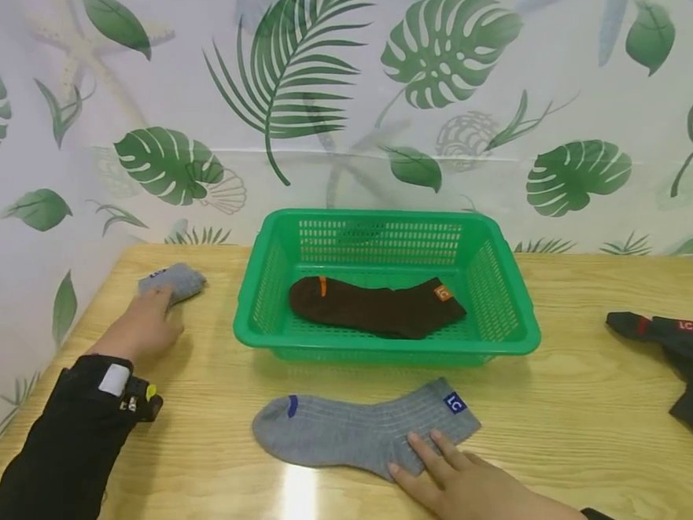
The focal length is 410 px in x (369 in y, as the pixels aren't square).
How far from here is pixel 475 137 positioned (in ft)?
1.777

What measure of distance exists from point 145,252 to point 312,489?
50.1 centimetres

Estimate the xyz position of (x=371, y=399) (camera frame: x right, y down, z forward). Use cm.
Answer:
(3.2, 19.0, 50.1)

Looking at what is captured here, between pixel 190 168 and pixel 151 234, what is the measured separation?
0.184 m

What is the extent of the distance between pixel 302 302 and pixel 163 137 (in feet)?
1.042

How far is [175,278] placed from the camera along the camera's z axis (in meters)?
0.605

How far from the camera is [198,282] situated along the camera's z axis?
62.4 centimetres

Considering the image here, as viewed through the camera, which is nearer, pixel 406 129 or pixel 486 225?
pixel 406 129

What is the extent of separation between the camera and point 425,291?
618 mm

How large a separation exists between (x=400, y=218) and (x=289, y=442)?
0.369 m

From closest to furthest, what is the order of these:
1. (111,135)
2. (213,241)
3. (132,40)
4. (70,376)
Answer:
(70,376)
(132,40)
(111,135)
(213,241)

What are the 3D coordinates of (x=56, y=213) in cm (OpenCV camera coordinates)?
(-37.3, -6.6, 52.8)

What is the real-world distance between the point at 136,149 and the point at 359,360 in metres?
0.451

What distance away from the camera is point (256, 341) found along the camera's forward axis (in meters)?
0.461

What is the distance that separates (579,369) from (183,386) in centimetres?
51.7

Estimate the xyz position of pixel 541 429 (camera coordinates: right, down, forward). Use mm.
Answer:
(230, 222, 479)

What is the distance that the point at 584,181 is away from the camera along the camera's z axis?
0.594 meters

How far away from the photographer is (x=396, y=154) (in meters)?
0.558

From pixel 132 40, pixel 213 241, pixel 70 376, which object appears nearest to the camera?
pixel 70 376

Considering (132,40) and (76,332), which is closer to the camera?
(132,40)

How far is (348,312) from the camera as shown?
59.7 cm

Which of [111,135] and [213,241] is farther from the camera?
[213,241]

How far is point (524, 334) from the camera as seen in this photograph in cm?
45.4
